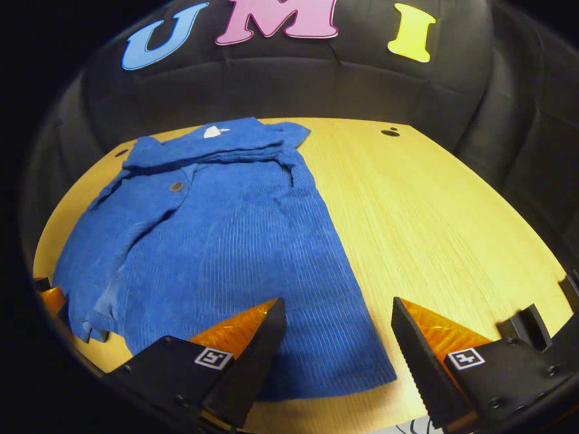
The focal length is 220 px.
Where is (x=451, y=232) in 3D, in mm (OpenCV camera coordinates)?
(201, 22, 213)

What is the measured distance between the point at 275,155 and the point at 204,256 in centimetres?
22.9

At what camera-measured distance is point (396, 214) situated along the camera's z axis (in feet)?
0.810

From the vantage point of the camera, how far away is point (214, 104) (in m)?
0.571

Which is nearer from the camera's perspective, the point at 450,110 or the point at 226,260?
the point at 226,260

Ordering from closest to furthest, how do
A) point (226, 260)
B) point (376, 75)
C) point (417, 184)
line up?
1. point (226, 260)
2. point (417, 184)
3. point (376, 75)

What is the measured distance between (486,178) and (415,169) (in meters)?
0.583

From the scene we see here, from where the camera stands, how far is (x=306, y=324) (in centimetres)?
14.8

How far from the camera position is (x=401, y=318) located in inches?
4.23

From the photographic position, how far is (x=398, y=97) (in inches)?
20.95

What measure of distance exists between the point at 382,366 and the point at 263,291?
0.119 m

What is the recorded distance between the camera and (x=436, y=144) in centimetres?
47.0

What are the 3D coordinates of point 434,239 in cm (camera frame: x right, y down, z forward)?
(16.7, 3.0, 20.8)

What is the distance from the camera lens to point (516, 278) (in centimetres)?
13.8

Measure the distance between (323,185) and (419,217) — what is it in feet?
0.473

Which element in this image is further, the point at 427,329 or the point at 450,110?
the point at 450,110

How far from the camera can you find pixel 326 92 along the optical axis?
0.543 meters

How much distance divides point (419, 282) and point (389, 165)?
0.270m

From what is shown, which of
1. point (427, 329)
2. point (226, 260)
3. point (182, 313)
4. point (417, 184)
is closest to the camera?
point (427, 329)

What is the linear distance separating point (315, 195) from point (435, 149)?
0.420 m

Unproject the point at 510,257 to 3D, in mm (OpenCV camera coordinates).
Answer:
(287, 62, 164)

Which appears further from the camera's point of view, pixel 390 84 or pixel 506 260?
pixel 390 84

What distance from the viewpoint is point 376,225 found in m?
0.235
